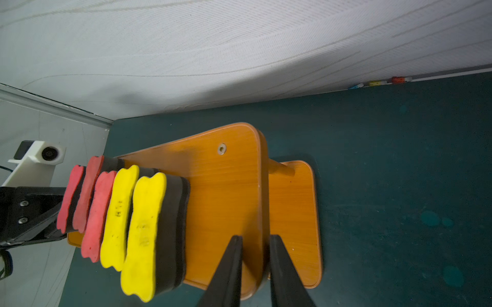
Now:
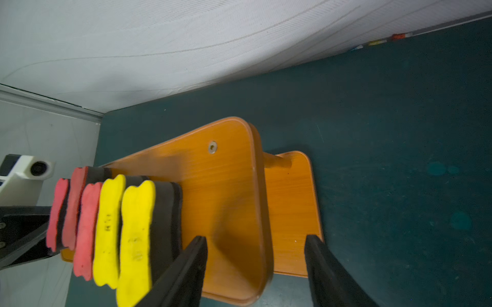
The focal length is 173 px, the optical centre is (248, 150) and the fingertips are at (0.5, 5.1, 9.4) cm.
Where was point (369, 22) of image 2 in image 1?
[370, 64]
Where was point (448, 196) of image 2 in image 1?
[442, 248]
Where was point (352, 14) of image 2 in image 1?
[353, 58]
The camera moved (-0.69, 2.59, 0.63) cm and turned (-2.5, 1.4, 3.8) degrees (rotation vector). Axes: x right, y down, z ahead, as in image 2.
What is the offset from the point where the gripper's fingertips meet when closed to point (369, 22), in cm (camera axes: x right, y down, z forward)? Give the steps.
Match in image 1: (370, 64)
Lens distortion: small
Corrected for the turn = (370, 64) rotated by (2.5, -1.4, -3.8) degrees = (360, 48)
Parallax in y = 48 - 22 = 26 px
Pixels from centre = 48 - 150 = -102 px
Depth = (focal length * move down - pixels from centre * move ahead) / parallax = (173 * 2.59 - (-102) * 0.63) / 26 = (448.07 - (-64.26)) / 26 = 512.33 / 26 = 19.7 cm
Right of the camera ≈ 13.9 cm
Down from the camera ≈ -13.8 cm
Offset = (right, down, depth) - fingertips = (13.9, -13.8, 19.7) - (0.5, 5.1, 9.4) = (13.4, -18.9, 10.3) cm
Between the fingers? no
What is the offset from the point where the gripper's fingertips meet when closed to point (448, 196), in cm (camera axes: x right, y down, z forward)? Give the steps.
Match in image 1: (442, 248)
Lens distortion: small, but non-square pixels can throw off triangulation
Depth by eye ≈ 15.7 cm
Right of the camera ≈ 18.2 cm
Down from the camera ≈ 3.9 cm
Offset = (right, down, depth) - fingertips = (18.2, 3.9, 15.7) - (0.5, 5.1, 9.4) = (17.7, -1.2, 6.3) cm
Between the fingers? no
